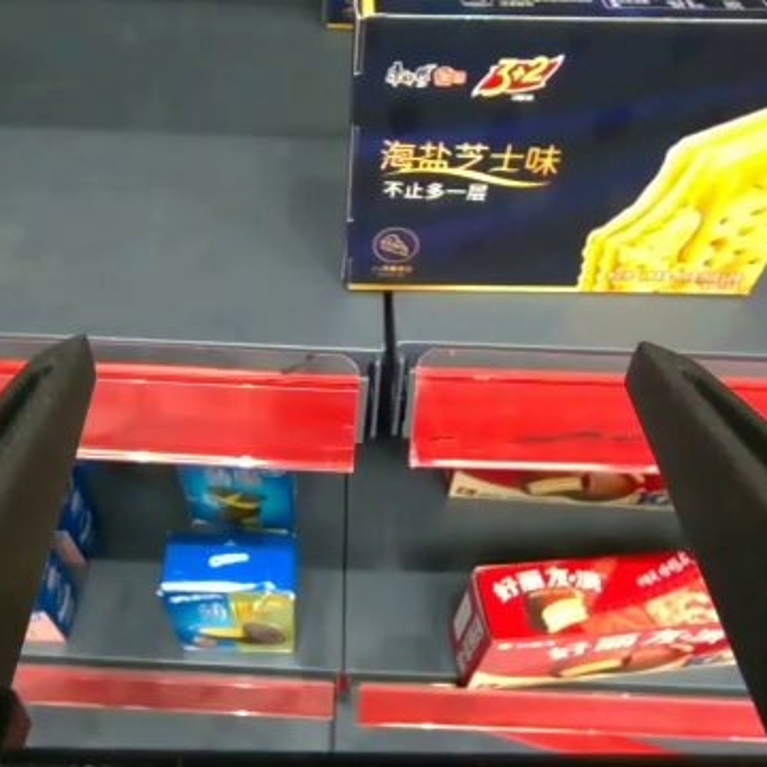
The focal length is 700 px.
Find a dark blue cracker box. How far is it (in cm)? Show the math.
Pixel: (226, 586)
Edges: (160, 592), (295, 592)
Span in pixels = 295 - 160 = 135 px
Real span: about 9.6 cm
Depth = focal length * real span / span in pixels = 700 * 9.6 / 135 = 49.8 cm
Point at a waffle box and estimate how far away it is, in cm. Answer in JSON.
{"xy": [601, 139], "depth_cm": 22.0}
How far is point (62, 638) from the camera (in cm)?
57.4
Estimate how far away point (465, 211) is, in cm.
24.1
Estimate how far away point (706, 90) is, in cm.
20.6
